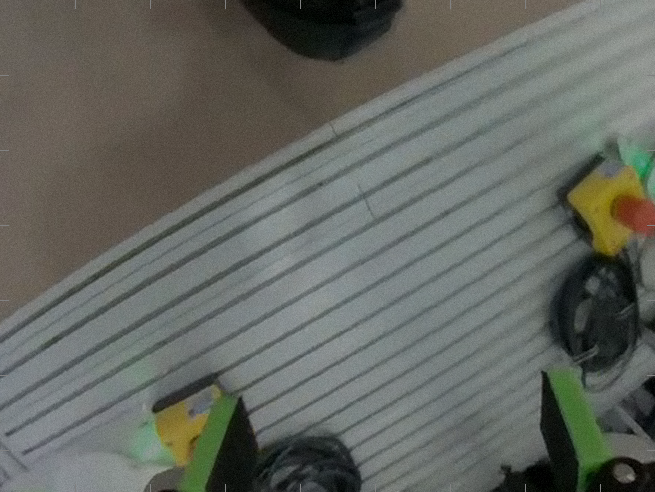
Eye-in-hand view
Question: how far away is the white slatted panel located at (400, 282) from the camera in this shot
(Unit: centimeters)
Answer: 55 cm

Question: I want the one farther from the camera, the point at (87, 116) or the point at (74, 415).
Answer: the point at (74, 415)

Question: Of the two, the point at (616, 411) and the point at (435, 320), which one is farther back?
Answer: the point at (616, 411)

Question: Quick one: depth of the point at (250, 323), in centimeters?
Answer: 52 cm

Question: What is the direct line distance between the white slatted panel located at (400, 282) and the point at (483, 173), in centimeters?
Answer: 14 cm

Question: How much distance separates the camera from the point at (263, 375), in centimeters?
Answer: 55 cm

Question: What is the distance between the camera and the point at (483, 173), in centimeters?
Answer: 52 cm

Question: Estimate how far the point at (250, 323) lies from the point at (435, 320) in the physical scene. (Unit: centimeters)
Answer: 20 cm

